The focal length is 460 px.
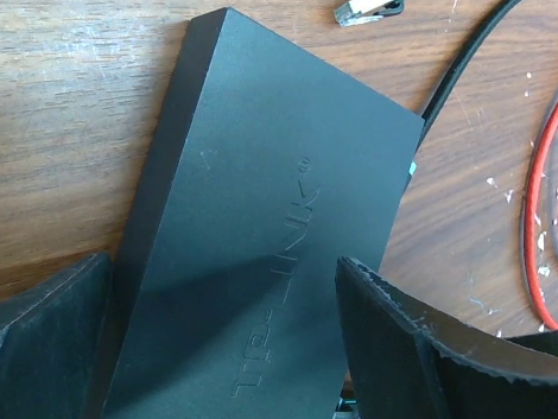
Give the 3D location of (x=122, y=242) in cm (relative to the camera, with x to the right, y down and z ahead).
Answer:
(-5.1, 1.1, 14.9)

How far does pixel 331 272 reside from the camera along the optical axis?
174 mm

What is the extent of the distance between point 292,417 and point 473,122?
0.583ft

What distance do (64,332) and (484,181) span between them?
239mm

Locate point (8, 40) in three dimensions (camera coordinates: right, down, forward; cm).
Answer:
(-7.5, -4.7, 12.0)

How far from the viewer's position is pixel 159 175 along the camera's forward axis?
138mm

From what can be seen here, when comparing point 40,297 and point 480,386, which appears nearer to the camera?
point 480,386

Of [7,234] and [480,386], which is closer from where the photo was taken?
[480,386]

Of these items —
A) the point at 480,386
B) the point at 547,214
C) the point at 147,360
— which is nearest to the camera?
the point at 480,386

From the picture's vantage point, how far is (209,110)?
0.133 meters

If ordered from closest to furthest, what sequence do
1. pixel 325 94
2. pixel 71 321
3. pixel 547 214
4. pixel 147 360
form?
pixel 71 321 < pixel 147 360 < pixel 325 94 < pixel 547 214

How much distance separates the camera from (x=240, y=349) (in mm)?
155

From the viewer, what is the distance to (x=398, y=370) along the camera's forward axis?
0.309 ft

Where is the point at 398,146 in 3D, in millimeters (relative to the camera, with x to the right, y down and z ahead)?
(46, -25, 184)

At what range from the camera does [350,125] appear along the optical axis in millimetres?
167

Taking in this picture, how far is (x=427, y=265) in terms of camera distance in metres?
0.254

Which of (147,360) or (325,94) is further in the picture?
(325,94)

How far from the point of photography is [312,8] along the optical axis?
7.02 inches

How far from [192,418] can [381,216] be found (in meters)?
0.100

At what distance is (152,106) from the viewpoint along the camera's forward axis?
0.486 ft

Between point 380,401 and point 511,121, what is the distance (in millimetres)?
224

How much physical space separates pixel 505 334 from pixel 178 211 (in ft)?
0.889

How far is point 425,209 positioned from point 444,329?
0.160 metres
